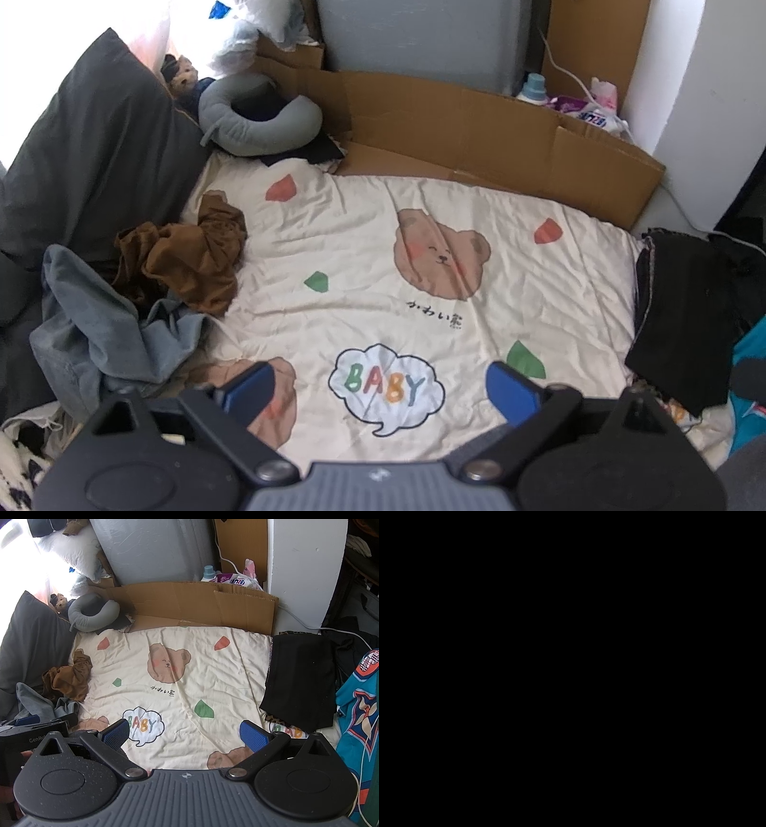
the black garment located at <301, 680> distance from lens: 46.0 centimetres
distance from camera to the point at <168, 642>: 77.5 centimetres
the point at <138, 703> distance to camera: 65.5 centimetres
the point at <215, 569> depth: 79.7 centimetres
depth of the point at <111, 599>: 89.8 centimetres
